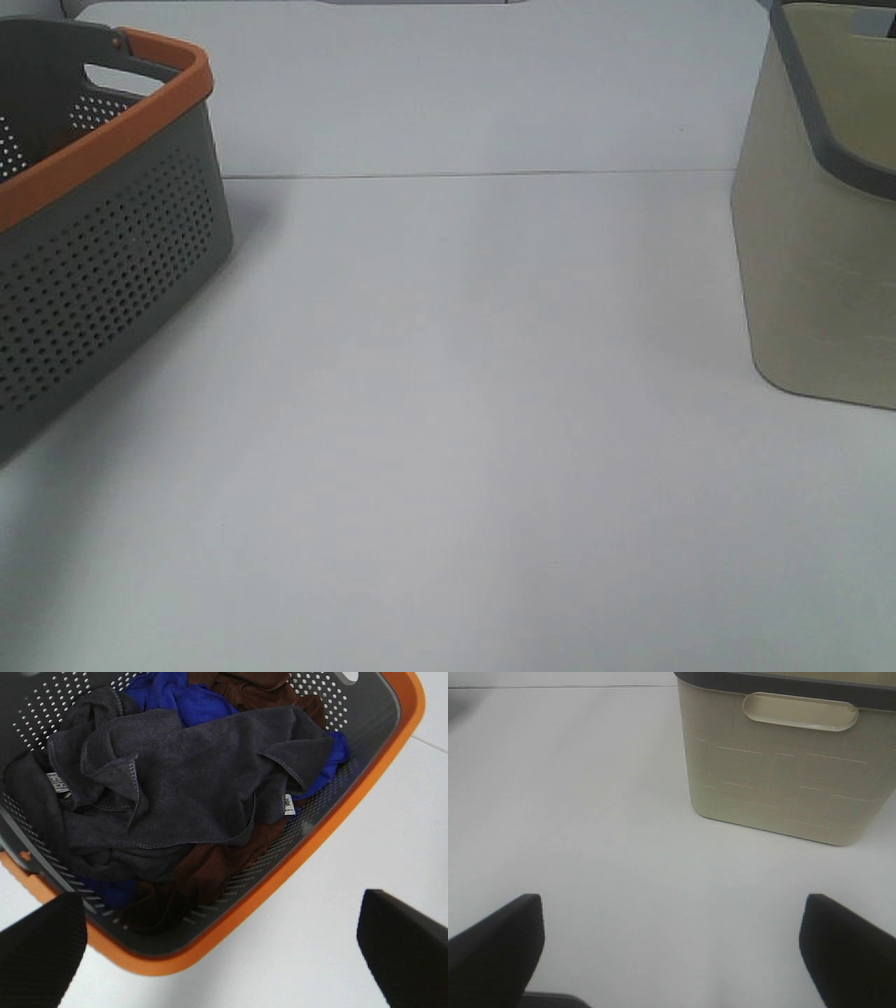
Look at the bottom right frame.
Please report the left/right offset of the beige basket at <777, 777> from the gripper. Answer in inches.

4.5in right

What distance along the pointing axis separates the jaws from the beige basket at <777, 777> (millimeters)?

256mm

